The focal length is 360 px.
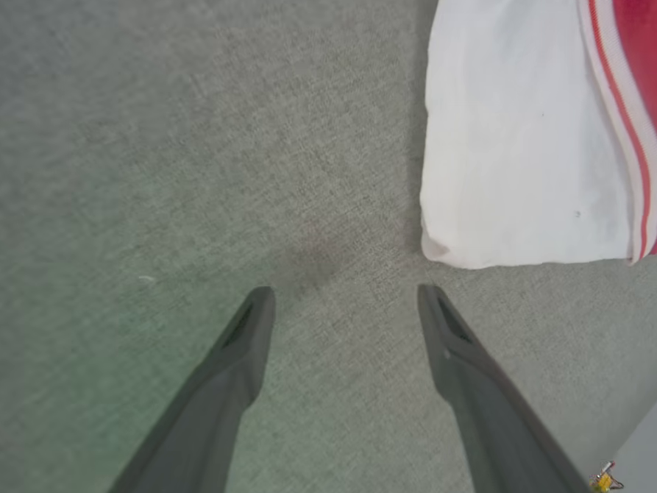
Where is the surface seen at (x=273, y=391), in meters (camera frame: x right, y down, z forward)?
(-0.019, 0.050, 0.128)

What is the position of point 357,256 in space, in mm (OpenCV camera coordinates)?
(11, 4, 134)

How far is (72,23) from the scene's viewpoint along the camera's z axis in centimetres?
10.1

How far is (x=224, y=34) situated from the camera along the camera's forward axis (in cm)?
11.4

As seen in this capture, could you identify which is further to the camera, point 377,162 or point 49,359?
point 377,162

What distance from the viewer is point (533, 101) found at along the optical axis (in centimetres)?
14.8

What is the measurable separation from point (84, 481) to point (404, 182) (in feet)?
0.47

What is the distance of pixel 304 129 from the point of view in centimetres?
12.4

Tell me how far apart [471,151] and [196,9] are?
0.11m

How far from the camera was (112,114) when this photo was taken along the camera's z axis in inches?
4.17

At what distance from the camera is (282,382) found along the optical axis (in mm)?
129

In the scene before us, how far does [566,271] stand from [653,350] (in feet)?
0.41

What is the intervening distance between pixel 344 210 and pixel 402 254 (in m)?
0.03

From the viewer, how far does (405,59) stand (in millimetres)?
134

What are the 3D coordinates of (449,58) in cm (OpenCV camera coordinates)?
(4.6, -7.3, 13.4)

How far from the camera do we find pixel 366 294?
0.446 feet

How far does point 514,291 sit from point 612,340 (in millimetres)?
98

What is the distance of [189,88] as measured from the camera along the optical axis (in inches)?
4.40

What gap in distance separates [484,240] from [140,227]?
128 millimetres

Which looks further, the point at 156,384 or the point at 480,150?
the point at 480,150

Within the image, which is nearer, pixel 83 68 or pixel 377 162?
pixel 83 68
